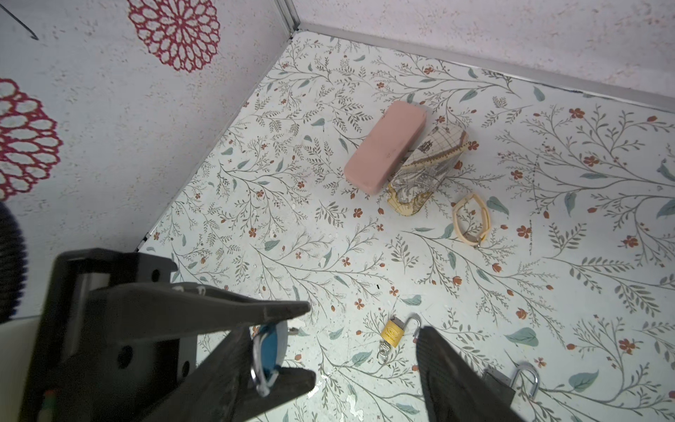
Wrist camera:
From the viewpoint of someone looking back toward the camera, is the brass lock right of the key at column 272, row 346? no
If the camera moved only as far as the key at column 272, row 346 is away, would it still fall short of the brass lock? yes
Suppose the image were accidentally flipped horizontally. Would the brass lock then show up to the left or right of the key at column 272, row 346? left
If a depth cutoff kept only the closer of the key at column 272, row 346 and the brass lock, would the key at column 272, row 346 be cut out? no
